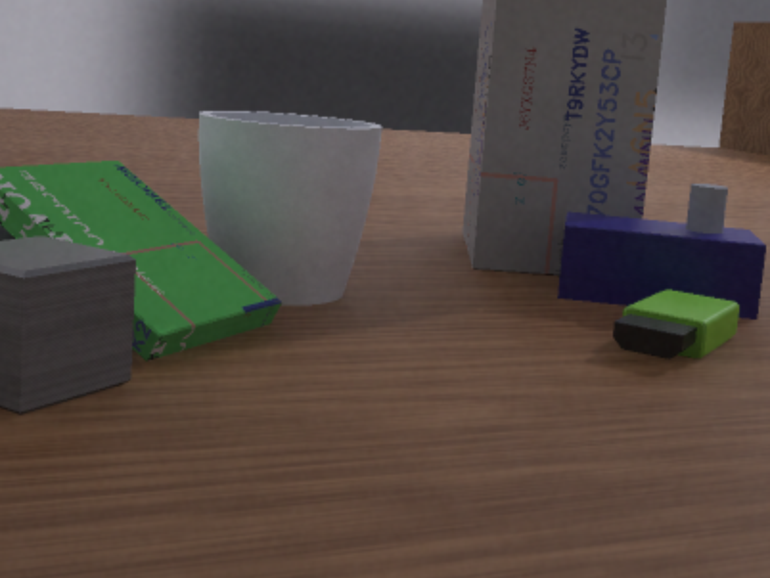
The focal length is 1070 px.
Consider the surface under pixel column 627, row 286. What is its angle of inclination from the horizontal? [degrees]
90 degrees
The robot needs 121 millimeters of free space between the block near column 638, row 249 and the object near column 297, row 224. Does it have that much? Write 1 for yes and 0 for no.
0
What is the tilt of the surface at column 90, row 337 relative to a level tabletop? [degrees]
90 degrees
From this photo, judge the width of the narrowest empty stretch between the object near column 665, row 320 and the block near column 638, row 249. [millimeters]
21 millimeters
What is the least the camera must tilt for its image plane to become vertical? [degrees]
12 degrees
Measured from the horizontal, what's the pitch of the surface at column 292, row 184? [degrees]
83 degrees
